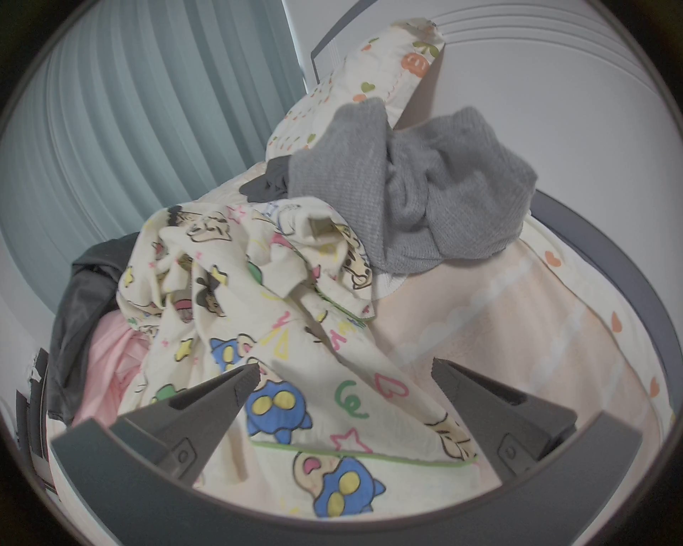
Query: Quick one: the spot at pixel (295, 116) or the spot at pixel (491, 210), which is farther out from the camera?
Result: the spot at pixel (295, 116)
Query: Looking at this photo, would you say the spot at pixel (319, 120) is nearer to the camera than the spot at pixel (465, 322)?
Result: no
Query: Looking at this photo, what's the depth of the spot at pixel (341, 288)?
Result: ~5.1 in
Query: What's the camera's distance to the spot at pixel (465, 295)?
Result: ~5.6 in
